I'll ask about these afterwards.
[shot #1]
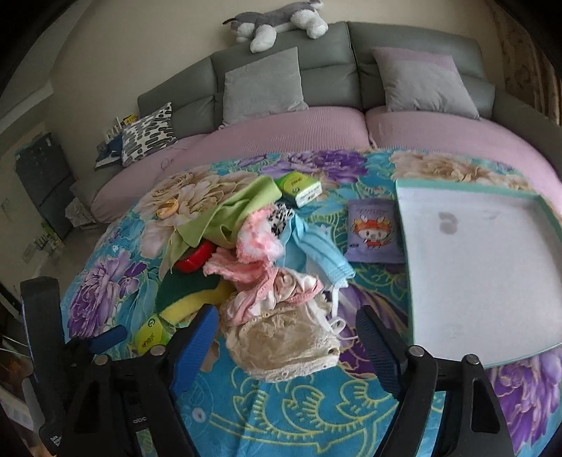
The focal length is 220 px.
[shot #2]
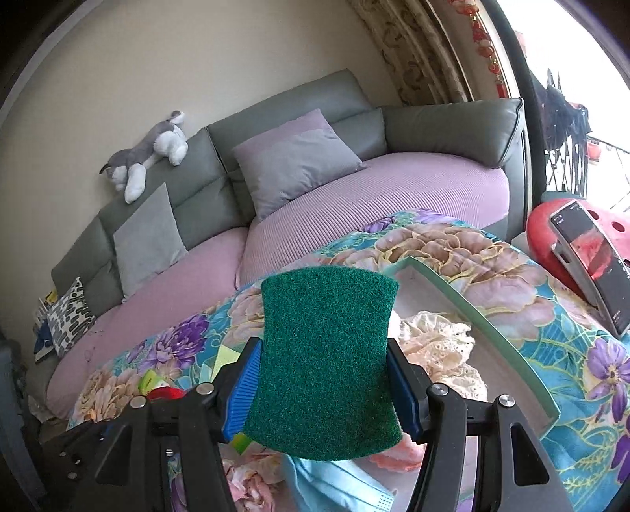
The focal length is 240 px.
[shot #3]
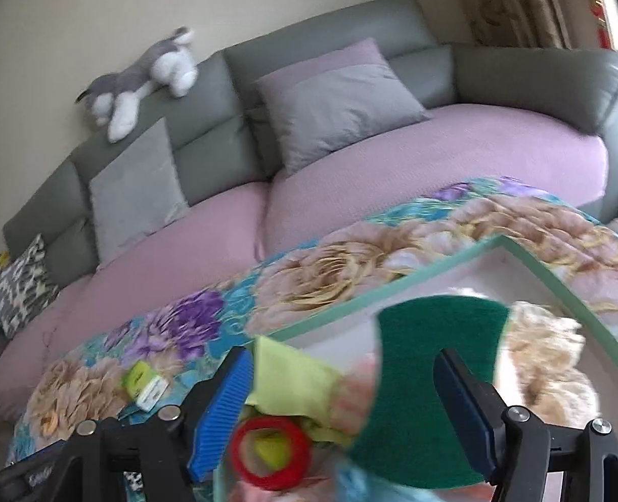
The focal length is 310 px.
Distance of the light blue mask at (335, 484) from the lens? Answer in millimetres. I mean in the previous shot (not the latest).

107mm

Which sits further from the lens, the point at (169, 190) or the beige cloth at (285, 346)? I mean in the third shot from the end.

the point at (169, 190)

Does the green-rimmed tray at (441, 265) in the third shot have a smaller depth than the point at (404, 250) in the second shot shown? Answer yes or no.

yes

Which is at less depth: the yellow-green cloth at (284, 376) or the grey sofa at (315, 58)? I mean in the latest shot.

the yellow-green cloth

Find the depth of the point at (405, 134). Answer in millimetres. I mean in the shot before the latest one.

810mm

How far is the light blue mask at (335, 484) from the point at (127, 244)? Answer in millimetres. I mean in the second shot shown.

1137mm

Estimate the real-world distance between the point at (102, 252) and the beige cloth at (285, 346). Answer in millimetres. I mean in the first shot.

478mm

